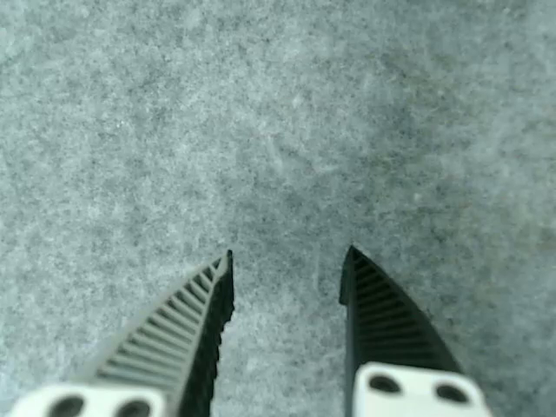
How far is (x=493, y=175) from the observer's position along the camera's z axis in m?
0.121

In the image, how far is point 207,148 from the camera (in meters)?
0.127

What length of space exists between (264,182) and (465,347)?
83 millimetres

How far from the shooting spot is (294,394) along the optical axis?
12.9 centimetres

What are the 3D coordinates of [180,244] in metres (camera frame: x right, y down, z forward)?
(-0.031, 0.012, 0.129)

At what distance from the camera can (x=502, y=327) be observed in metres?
0.124

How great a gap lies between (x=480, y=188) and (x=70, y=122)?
133mm

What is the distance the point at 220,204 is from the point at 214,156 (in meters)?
0.016

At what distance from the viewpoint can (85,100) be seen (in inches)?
5.10

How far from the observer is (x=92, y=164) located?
0.130 m

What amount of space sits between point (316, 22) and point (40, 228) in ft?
0.372

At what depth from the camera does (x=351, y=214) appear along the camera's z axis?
0.410 ft

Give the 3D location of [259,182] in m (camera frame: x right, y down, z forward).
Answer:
(-0.005, -0.009, 0.126)

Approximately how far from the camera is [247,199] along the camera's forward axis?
5.00 inches

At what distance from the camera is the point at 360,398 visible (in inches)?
2.67

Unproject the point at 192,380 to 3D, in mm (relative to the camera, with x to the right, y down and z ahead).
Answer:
(-17, 35, 80)

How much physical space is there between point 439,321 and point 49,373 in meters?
0.131
